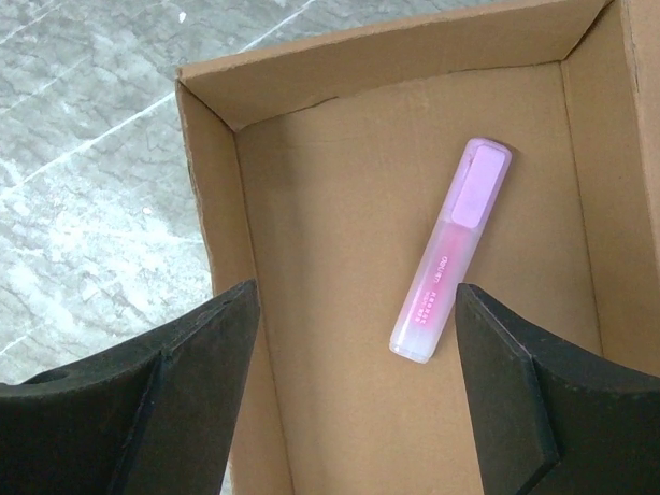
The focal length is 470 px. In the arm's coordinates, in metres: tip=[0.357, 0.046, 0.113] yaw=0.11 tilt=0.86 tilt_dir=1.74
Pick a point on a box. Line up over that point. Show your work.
Box: at (649, 93)
Where the gripper would land: (376, 268)
Offset right in the picture ≈ 0.113 m
Offset up in the picture ≈ 0.076 m
Picture right, in the arm's axes = (cos(yaw), sin(yaw)) = (cos(0.11), sin(0.11)) = (0.994, 0.110)
Picture up, in the arm's axes = (-sin(yaw), cos(yaw)) = (-0.110, 0.994)
Move = offset right · picture right + offset up · picture up = 0.113 · (0.994, 0.110) + 0.076 · (-0.110, 0.994) = (0.104, 0.088) m
Target = tip + move = (0.357, 0.046) + (0.104, 0.088) = (0.461, 0.134) m
Distance to move = √(0.104² + 0.088²) = 0.136 m
Lined up before moving (within 0.02 m)? 0.136 ≥ 0.02, so no
